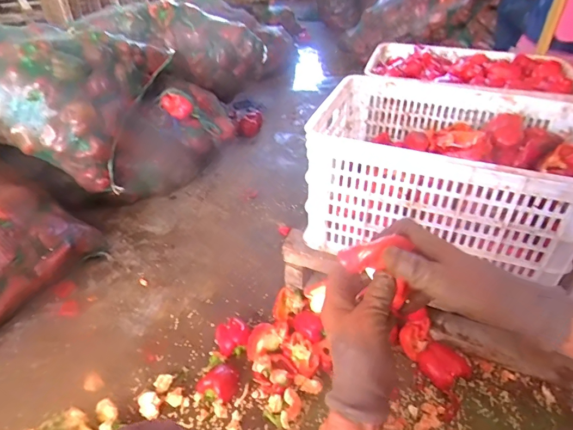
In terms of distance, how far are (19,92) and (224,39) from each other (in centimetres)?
69.2

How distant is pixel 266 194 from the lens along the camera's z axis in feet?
4.74

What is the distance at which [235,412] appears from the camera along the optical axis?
0.79m

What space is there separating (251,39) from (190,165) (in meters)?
0.52

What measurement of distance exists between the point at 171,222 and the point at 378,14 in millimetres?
1466

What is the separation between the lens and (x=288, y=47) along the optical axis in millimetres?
2768

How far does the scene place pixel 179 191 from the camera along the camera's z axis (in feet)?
4.75

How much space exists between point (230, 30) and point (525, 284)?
1363 millimetres

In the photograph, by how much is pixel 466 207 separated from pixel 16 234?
1.01m

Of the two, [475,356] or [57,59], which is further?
[57,59]

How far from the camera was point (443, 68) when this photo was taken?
44.59 inches

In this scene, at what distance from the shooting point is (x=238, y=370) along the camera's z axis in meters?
0.85

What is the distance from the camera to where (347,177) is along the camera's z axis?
78.6 centimetres

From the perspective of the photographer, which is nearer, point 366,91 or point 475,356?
point 475,356

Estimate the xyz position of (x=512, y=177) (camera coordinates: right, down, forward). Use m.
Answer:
(0.366, -0.061, 0.652)

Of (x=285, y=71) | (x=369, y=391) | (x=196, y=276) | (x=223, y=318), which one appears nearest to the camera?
(x=369, y=391)

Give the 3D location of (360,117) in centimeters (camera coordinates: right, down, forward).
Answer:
(19.9, -26.1, 108.4)

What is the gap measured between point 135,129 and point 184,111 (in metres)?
0.17

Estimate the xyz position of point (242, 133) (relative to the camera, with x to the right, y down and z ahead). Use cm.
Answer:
(-19.6, -36.9, 182.3)

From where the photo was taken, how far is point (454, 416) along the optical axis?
0.78 metres

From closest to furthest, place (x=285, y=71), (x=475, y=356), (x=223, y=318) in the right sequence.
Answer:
(x=475, y=356) < (x=223, y=318) < (x=285, y=71)

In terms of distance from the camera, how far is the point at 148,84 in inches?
50.82

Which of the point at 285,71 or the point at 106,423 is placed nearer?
the point at 106,423
